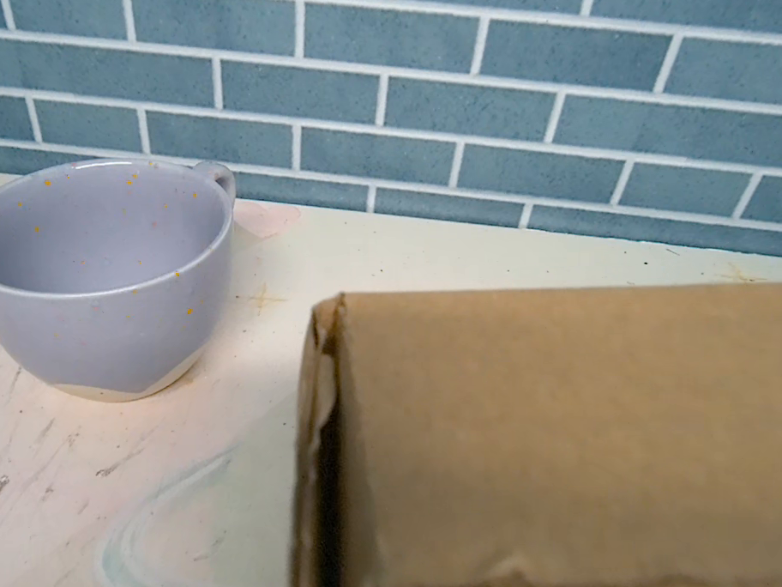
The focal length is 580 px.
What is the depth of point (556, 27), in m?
0.392
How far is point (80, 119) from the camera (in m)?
0.474
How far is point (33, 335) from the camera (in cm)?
23.5
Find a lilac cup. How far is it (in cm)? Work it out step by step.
Pixel: (99, 270)
Edges: (85, 395), (96, 159)
Span in the image = sqrt((96 - 85)^2 + (395 - 159)^2) = 236 px
Real span ≈ 12.2 cm
Distance from the camera = focal length * real span / span in the image = 580 * 12.2 / 236 = 30.0 cm
